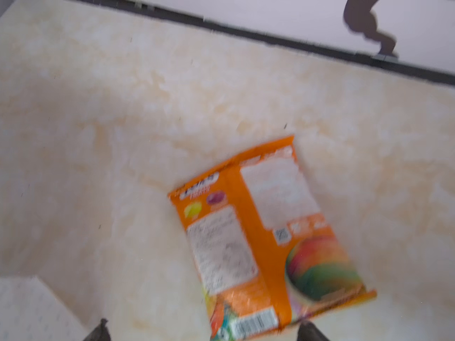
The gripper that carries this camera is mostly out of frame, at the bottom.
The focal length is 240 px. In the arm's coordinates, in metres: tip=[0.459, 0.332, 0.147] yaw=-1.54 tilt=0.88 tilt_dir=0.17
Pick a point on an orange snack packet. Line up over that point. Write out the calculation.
Orange snack packet: pixel (261, 238)
Where the gripper would land: (219, 322)
Offset right in the picture ≈ 0.037 m
Offset up in the picture ≈ 0.059 m
Picture right, in the arm's axes = (cos(yaw), sin(yaw)) = (cos(-1.54), sin(-1.54)) = (0.031, -1.000)
Picture up, in the arm's axes = (-sin(yaw), cos(yaw)) = (1.000, 0.031)
Move = offset right × picture right + offset up × picture up = 0.037 × (0.031, -1.000) + 0.059 × (1.000, 0.031) = (0.060, -0.035) m
Goal = tip + move = (0.459, 0.332) + (0.060, -0.035) = (0.519, 0.297) m
Length of the move = √(0.060² + (-0.035)²) = 0.069 m
Already lined up (within 0.02 m)? 0.069 ≥ 0.02, so no
